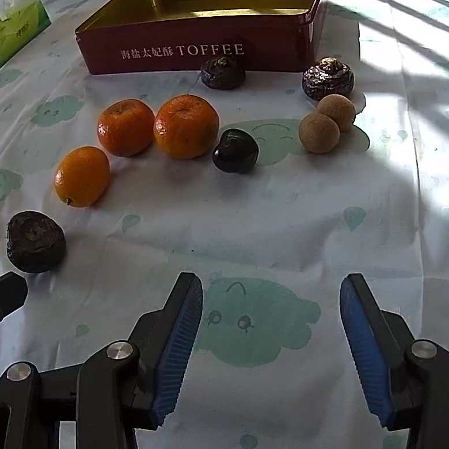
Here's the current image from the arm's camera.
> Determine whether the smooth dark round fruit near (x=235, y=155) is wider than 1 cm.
Yes
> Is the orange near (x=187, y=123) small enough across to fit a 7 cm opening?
Yes
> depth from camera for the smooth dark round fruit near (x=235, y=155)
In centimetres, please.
20.2 cm
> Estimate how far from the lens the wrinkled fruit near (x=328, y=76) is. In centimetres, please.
23.7 cm
